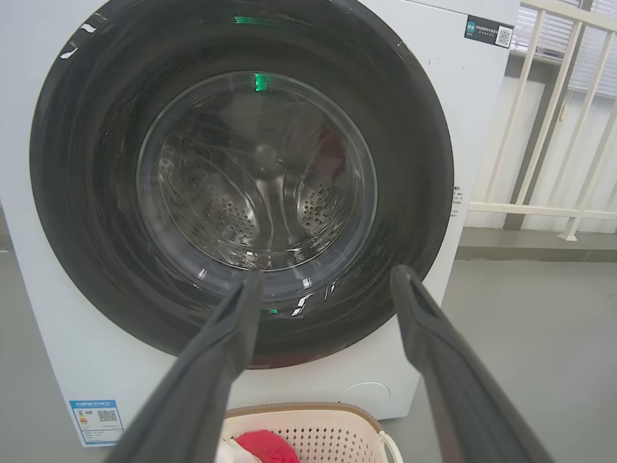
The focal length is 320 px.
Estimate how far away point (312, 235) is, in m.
0.48
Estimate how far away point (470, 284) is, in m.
1.30
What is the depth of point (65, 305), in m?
0.42
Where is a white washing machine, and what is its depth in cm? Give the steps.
Position in the image: (234, 131)
Opposite edges: (6, 218), (464, 218)
Apparent span = 464 − 6 = 458 px
Actual span ≈ 60.6 cm
Distance = focal length × actual span ÷ apparent span = 320 × 60.6 ÷ 458 = 42.3 cm
